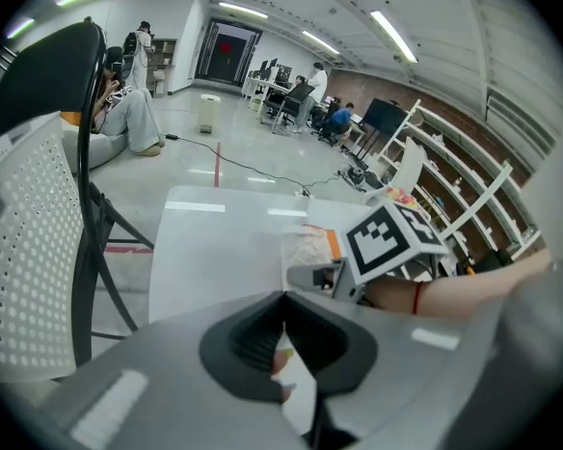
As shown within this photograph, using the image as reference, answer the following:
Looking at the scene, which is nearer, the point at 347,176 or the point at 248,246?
the point at 248,246

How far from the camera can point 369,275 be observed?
108 millimetres

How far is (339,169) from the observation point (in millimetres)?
2237

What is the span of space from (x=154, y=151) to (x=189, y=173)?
0.404 meters

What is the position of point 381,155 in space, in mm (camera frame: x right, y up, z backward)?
(2083, 1431, -2488)

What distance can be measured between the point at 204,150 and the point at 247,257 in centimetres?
131.8

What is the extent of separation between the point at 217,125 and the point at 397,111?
3.615 meters

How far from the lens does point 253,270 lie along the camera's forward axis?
24.6cm

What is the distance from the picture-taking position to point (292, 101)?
1.830 meters

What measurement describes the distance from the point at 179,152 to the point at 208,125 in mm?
554

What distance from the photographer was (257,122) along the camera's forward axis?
2.256 meters

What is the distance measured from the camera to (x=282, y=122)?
2.944m

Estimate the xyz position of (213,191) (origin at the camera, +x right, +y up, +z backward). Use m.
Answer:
(-0.160, 0.079, -0.317)

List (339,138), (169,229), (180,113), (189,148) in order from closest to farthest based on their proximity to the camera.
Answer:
(169,229) < (189,148) < (180,113) < (339,138)

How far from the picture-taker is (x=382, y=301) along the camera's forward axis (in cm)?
10.9

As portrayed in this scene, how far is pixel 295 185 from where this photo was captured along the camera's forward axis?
133.1 centimetres

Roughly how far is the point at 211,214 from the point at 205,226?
0.033m

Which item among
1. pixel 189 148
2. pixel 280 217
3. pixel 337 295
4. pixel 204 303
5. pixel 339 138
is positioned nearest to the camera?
pixel 337 295

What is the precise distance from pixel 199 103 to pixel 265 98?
130.2 centimetres

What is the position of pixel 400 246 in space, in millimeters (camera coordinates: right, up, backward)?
(91, -17, -92)

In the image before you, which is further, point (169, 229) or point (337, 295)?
point (169, 229)

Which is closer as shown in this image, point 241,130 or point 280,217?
point 280,217

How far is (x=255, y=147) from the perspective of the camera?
5.061ft
